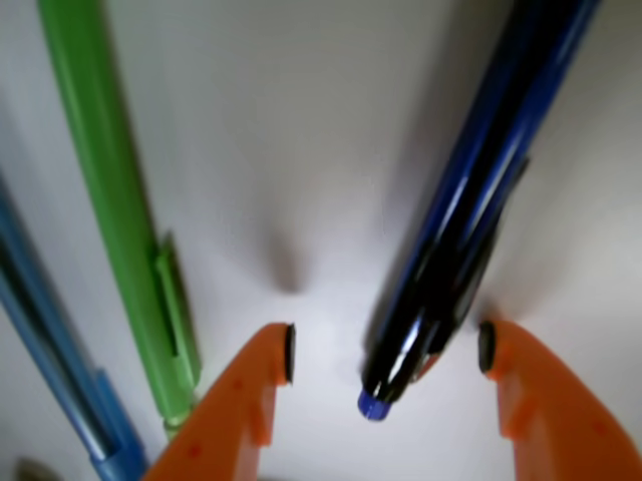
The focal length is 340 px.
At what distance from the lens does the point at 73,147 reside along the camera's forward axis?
0.212 ft

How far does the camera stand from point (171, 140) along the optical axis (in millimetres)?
61

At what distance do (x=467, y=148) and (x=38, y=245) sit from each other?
0.090 m

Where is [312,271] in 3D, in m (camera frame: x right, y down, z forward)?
(-0.004, 0.005, 0.069)

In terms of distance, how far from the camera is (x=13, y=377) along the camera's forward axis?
0.313 ft

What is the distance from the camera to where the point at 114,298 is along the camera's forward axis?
0.259 feet

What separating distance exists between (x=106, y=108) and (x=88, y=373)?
6.8 centimetres

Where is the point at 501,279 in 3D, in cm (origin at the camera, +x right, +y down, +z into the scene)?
(3.2, 0.6, 6.4)

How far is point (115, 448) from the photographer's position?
9.3 centimetres

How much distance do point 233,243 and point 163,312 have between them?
2.2cm

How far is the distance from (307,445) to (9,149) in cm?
9.6

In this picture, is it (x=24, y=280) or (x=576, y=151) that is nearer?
(x=576, y=151)

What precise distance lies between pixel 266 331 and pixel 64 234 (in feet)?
0.159

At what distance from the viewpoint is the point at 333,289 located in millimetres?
70

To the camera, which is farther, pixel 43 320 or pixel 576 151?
pixel 43 320

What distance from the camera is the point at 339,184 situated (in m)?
0.061

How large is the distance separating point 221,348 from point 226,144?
0.048 meters

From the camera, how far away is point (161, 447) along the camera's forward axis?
0.100 metres

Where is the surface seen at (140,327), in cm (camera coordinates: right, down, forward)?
(-4.0, 1.7, 7.2)

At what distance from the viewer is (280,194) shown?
0.207ft
